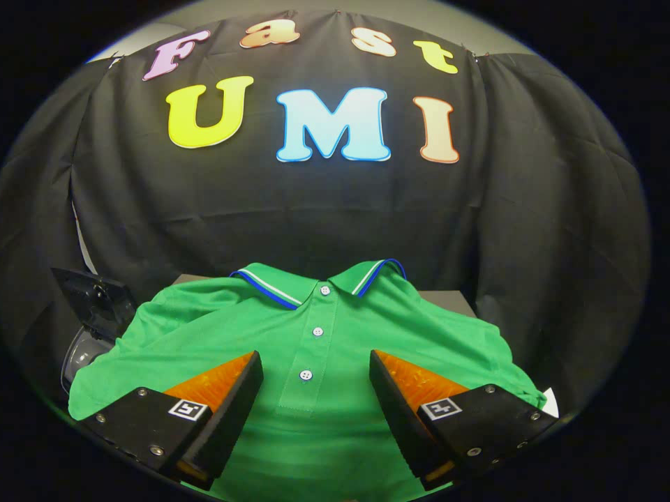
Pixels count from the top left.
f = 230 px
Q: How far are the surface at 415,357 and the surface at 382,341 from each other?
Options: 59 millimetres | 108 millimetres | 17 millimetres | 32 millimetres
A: 32 millimetres
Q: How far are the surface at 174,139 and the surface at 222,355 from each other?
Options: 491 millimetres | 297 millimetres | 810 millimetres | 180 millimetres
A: 810 millimetres
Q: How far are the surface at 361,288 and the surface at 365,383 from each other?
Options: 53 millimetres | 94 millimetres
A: 94 millimetres
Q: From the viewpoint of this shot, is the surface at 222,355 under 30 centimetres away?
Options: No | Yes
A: Yes
